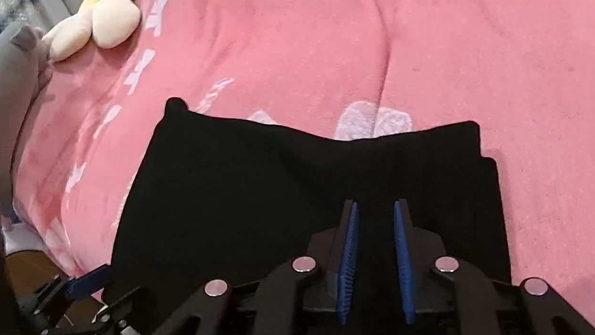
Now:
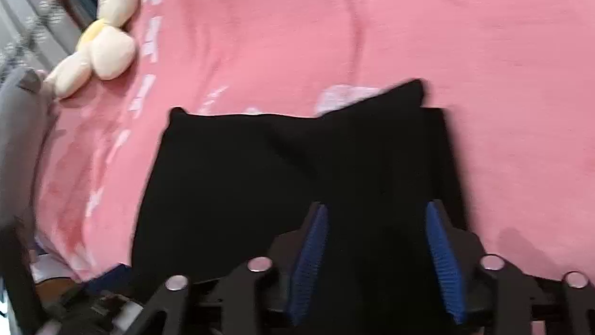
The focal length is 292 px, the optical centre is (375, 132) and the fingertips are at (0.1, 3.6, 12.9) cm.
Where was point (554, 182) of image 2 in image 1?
[591, 247]
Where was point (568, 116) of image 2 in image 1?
out of view
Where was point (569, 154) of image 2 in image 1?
out of view
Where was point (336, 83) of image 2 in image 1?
[359, 99]
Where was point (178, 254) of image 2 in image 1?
[168, 256]
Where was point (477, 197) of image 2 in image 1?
[515, 254]
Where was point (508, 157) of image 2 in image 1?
[548, 215]
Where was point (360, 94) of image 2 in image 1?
[388, 117]
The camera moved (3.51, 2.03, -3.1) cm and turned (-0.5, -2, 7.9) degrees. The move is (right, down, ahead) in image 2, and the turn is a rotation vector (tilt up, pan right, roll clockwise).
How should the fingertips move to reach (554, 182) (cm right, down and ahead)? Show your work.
Same point in image 1: (591, 247)
Lens distortion: too large to triangulate
Depth ≈ 16.9 cm
Right of the camera ≈ 12.2 cm
Down from the camera ≈ 3.4 cm
From the fingertips = (right, down, depth) - fingertips = (12.2, 3.4, 16.9) - (0.1, 3.6, 12.9) = (12.1, -0.2, 4.0) cm
Between the fingers? no
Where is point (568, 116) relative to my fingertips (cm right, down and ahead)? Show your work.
Same point in image 1: out of view, so can't triangulate
Depth ≈ 18.7 cm
Right of the camera ≈ 14.8 cm
Down from the camera ≈ -1.2 cm
From the fingertips = (right, down, depth) - fingertips = (14.8, -1.2, 18.7) - (0.1, 3.6, 12.9) = (14.7, -4.8, 5.8) cm
Between the fingers? no
